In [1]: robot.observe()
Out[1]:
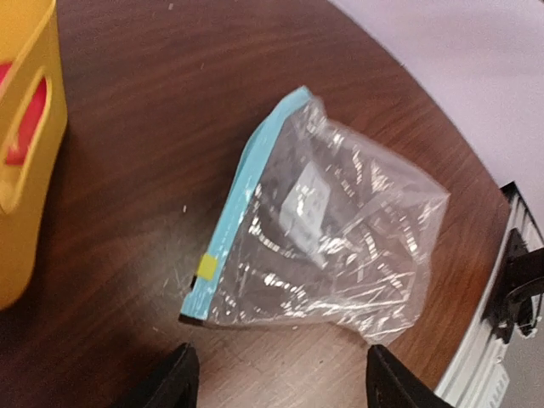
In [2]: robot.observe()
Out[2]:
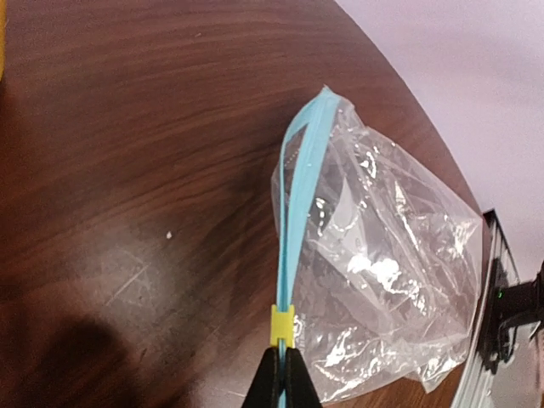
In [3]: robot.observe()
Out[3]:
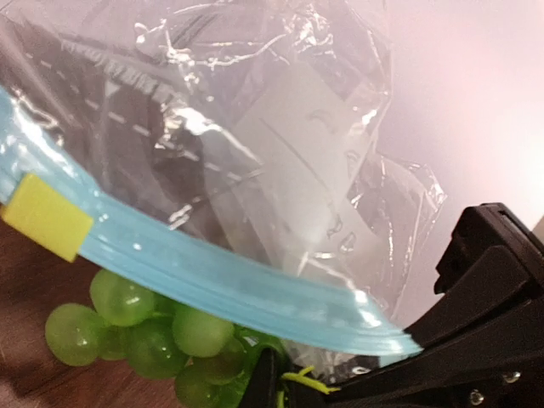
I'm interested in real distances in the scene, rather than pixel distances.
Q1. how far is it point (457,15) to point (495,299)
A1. Approximately 516 millimeters.

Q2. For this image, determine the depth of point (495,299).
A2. Approximately 67 millimeters.

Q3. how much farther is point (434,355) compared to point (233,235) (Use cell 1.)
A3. Approximately 49 millimeters.

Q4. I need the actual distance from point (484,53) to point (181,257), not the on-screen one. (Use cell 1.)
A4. Approximately 548 millimeters.

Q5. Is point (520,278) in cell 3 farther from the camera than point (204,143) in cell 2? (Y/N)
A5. N.

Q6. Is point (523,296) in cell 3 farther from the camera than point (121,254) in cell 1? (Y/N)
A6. N.

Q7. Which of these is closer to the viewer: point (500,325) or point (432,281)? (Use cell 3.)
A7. Point (500,325).

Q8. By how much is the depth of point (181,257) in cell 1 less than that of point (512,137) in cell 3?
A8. 165 millimeters.

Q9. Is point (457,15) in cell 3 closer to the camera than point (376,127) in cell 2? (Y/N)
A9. N.

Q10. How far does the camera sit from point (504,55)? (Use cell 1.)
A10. Approximately 329 millimeters.

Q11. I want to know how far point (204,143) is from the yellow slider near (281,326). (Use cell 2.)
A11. Approximately 112 millimeters.

